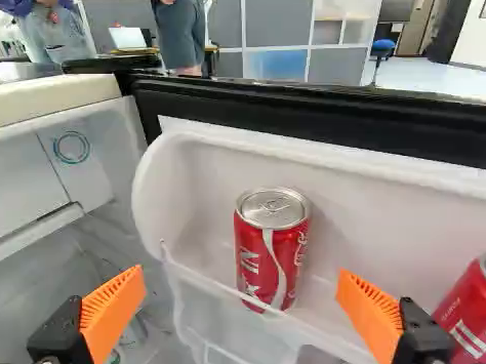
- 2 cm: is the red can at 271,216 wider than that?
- yes
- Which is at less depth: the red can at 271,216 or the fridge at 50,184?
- the red can
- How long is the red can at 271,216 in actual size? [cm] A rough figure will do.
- 10 cm
